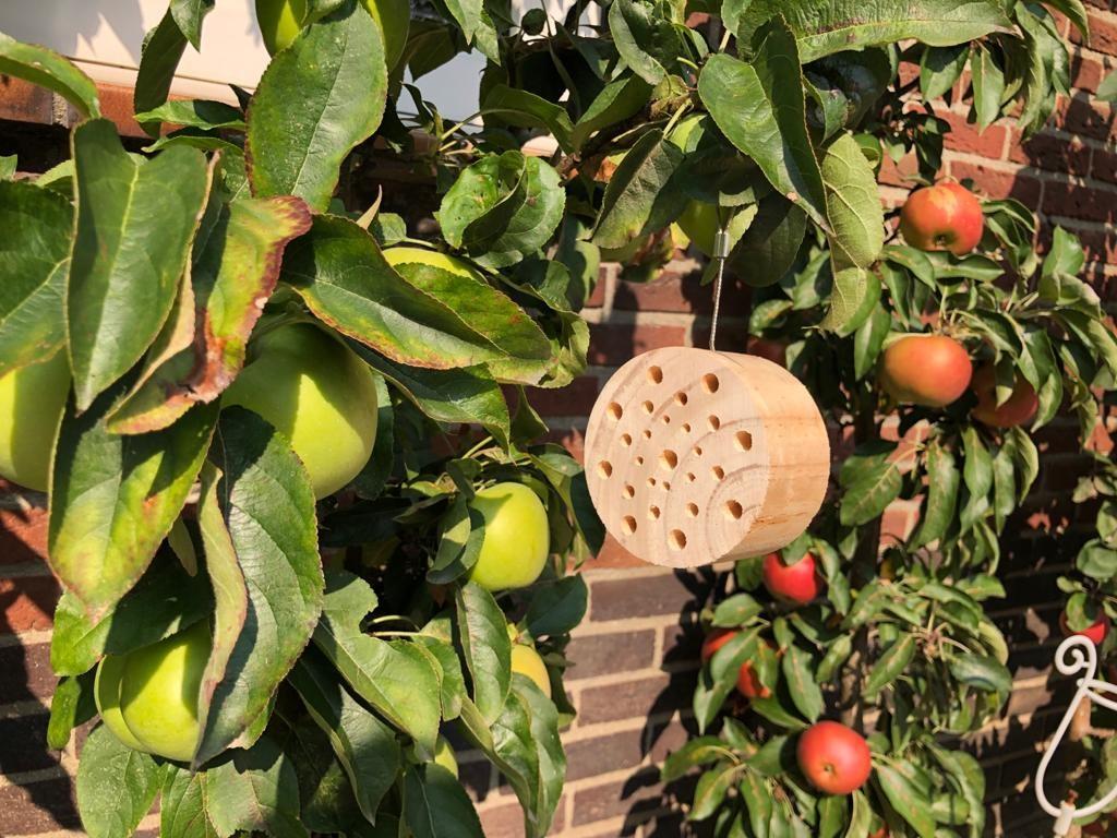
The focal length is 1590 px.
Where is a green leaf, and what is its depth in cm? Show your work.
Pixel: (253, 574)
Edge pixels: (243, 745), (261, 420)
Span in the image = sqrt((261 - 243)**2 + (745 - 420)**2) = 325 px
Physical span ~ 12.5 cm
Depth = focal length * physical span / span in the image = 1590 * 12.5 / 325 = 61.2 cm
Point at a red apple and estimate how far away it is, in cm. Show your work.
Pixel: (943, 219)
Edge pixels: (900, 216), (984, 222)
Span in the image = sqrt((984 - 900)**2 + (222 - 216)**2) = 84 px
Physical span ~ 6.6 cm
Depth = focal length * physical span / span in the image = 1590 * 6.6 / 84 = 124.9 cm
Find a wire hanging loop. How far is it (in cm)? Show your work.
Pixel: (718, 280)
Edge pixels: (711, 351), (723, 228)
Span in the image = sqrt((723 - 711)**2 + (351 - 228)**2) = 124 px
Physical span ~ 6.1 cm
Depth = focal length * physical span / span in the image = 1590 * 6.1 / 124 = 78.2 cm
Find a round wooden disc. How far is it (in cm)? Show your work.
Pixel: (706, 456)
Edge pixels: (586, 454), (829, 461)
Span in the image = sqrt((829 - 586)**2 + (461 - 454)**2) = 243 px
Physical span ~ 11.6 cm
Depth = focal length * physical span / span in the image = 1590 * 11.6 / 243 = 75.9 cm
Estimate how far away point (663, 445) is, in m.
0.774
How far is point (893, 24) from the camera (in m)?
0.678
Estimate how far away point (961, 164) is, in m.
1.524
